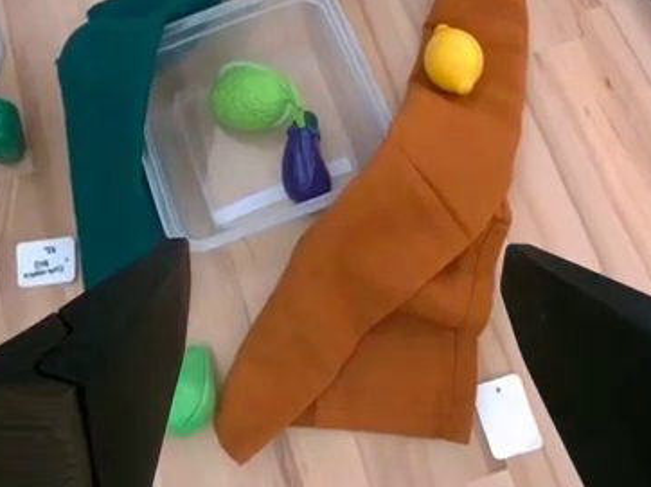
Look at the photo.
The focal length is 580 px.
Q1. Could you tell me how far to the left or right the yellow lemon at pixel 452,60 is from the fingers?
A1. 11.4 centimetres to the right

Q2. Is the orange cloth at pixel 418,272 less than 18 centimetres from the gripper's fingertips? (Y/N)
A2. N

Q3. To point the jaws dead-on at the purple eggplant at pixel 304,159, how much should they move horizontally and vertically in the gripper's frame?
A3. 0.3 centimetres to the right, 8.9 centimetres down

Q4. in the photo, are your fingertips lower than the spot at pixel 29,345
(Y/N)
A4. N

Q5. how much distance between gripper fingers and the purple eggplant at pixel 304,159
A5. 32.2 centimetres

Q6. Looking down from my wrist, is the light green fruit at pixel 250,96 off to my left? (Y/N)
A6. Y

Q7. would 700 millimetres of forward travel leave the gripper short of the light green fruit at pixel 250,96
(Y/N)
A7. N

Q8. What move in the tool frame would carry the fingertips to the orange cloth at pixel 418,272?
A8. 7.7 centimetres to the right, 14.4 centimetres down, 24.3 centimetres forward

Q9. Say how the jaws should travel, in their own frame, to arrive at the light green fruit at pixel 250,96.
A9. 3.7 centimetres to the left, 4.6 centimetres down, 33.0 centimetres forward

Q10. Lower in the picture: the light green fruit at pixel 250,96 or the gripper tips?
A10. the gripper tips

